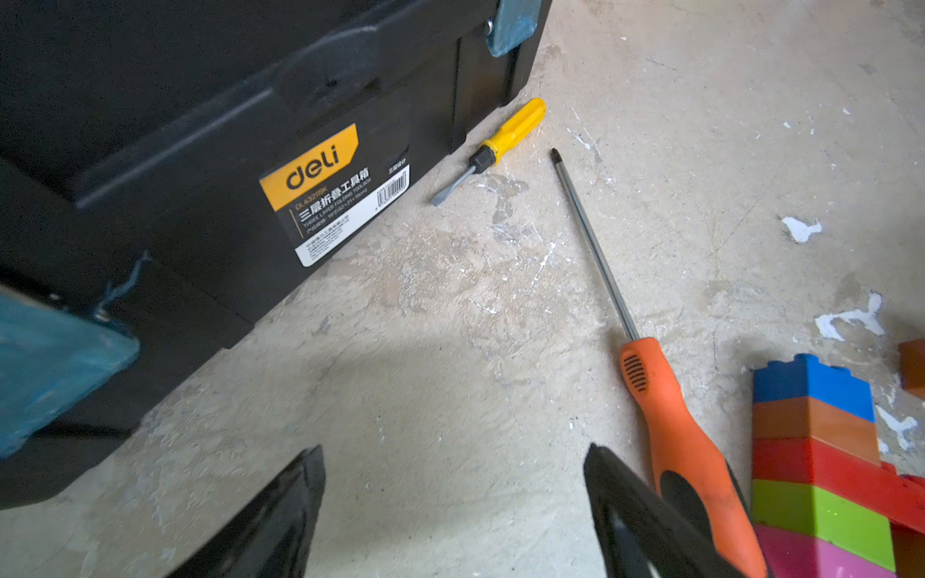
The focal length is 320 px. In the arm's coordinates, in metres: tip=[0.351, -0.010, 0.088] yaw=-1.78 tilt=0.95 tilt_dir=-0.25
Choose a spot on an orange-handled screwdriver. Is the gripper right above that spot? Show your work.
Orange-handled screwdriver: pixel (695, 482)
Going straight down, the gripper lands at: (452, 464)
Gap right in the picture ≈ 0.107 m
Gap up in the picture ≈ -0.007 m
Picture right, in the arm's axes = (cos(yaw), sin(yaw)) = (cos(-1.78), sin(-1.78)) = (-0.208, -0.978)
Picture up, in the arm's axes = (-sin(yaw), cos(yaw)) = (0.978, -0.208)
Move = gap right × picture right + gap up × picture up = 0.107 × (-0.208, -0.978) + (-0.007) × (0.978, -0.208) = (-0.029, -0.103) m
Goal = tip + move = (0.351, -0.010) + (-0.029, -0.103) = (0.322, -0.113) m
Distance to move = √((-0.029)² + (-0.103)²) = 0.107 m
Lined up (within 0.02 m)? 0.107 ≥ 0.02, so no
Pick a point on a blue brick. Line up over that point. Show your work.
Blue brick: pixel (804, 378)
Going straight down, the gripper lands at: (452, 464)
Gap right in the picture ≈ 0.177 m
Gap up in the picture ≈ 0.036 m
Picture right, in the arm's axes = (cos(yaw), sin(yaw)) = (cos(-1.78), sin(-1.78)) = (-0.208, -0.978)
Picture up, in the arm's axes = (-sin(yaw), cos(yaw)) = (0.978, -0.208)
Move = gap right × picture right + gap up × picture up = 0.177 × (-0.208, -0.978) + 0.036 × (0.978, -0.208) = (-0.002, -0.181) m
Goal = tip + move = (0.351, -0.010) + (-0.002, -0.181) = (0.349, -0.191) m
Distance to move = √((-0.002)² + (-0.181)²) = 0.181 m
Lined up before moving (within 0.02 m)? 0.181 ≥ 0.02, so no
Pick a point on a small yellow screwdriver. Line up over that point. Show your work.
Small yellow screwdriver: pixel (525, 121)
Going straight down, the gripper lands at: (452, 464)
Gap right in the picture ≈ 0.055 m
Gap up in the picture ≈ 0.219 m
Picture right, in the arm's axes = (cos(yaw), sin(yaw)) = (cos(-1.78), sin(-1.78)) = (-0.208, -0.978)
Picture up, in the arm's axes = (-sin(yaw), cos(yaw)) = (0.978, -0.208)
Move = gap right × picture right + gap up × picture up = 0.055 × (-0.208, -0.978) + 0.219 × (0.978, -0.208) = (0.203, -0.099) m
Goal = tip + move = (0.351, -0.010) + (0.203, -0.099) = (0.554, -0.109) m
Distance to move = √(0.203² + (-0.099)²) = 0.226 m
Lined up before moving (within 0.02 m)? 0.226 ≥ 0.02, so no
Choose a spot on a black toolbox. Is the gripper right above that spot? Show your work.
Black toolbox: pixel (213, 135)
Going straight down, the gripper lands at: (452, 464)
Gap right in the picture ≈ -0.075 m
Gap up in the picture ≈ 0.084 m
Picture right, in the arm's axes = (cos(yaw), sin(yaw)) = (cos(-1.78), sin(-1.78)) = (-0.208, -0.978)
Picture up, in the arm's axes = (-sin(yaw), cos(yaw)) = (0.978, -0.208)
Move = gap right × picture right + gap up × picture up = -0.075 × (-0.208, -0.978) + 0.084 × (0.978, -0.208) = (0.098, 0.056) m
Goal = tip + move = (0.351, -0.010) + (0.098, 0.056) = (0.449, 0.046) m
Distance to move = √(0.098² + 0.056²) = 0.113 m
Lined up (within 0.02 m)? 0.113 ≥ 0.02, so no
